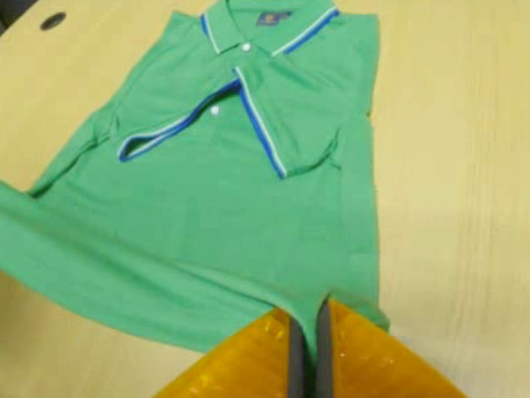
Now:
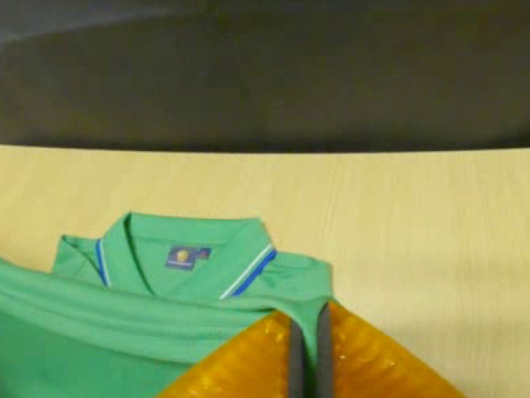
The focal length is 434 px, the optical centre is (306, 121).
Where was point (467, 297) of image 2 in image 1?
[470, 42]
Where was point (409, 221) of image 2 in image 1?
[432, 3]
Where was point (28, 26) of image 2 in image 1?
out of view
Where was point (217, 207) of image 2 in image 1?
out of view
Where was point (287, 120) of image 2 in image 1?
out of view
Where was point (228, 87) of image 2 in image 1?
out of view
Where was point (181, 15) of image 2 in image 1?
out of view
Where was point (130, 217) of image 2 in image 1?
out of view
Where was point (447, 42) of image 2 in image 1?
out of view
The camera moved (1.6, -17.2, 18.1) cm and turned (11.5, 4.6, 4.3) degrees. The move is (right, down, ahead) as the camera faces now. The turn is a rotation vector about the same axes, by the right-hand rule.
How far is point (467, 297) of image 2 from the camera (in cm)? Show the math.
Same point in image 1: (470, 42)
Lens distortion: too large to triangulate
Depth: about 29.2 cm
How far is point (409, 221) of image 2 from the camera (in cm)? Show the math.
Same point in image 1: (432, 3)
Lens distortion: too large to triangulate
Depth: about 36.6 cm
